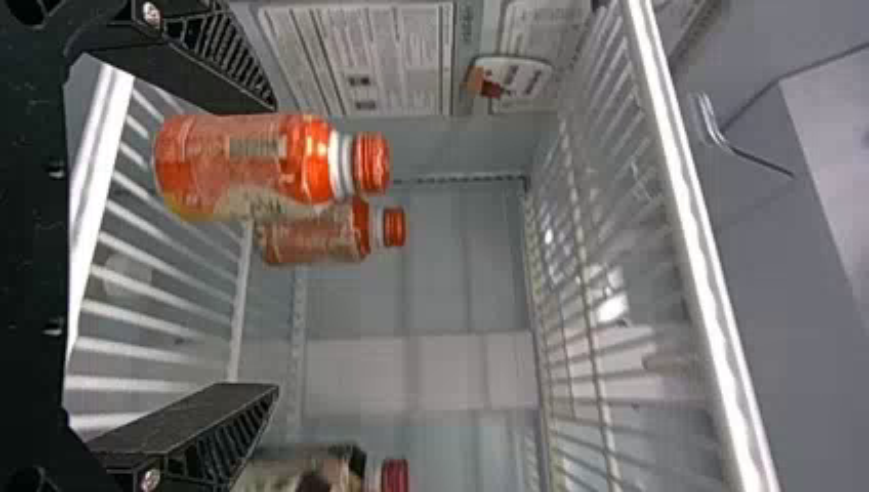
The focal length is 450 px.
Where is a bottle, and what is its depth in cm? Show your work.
Position in the image: (357, 228)
Opposite edges: (260, 255), (405, 216)
Size in pixels = sqrt((405 - 260)^2 + (255 - 216)^2) = 150 px
True size: about 13.2 cm
Distance from the camera = focal length * true size / size in pixels = 450 * 13.2 / 150 = 39.6 cm
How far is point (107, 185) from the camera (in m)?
0.21
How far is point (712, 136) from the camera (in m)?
0.24
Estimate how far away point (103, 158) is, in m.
0.22
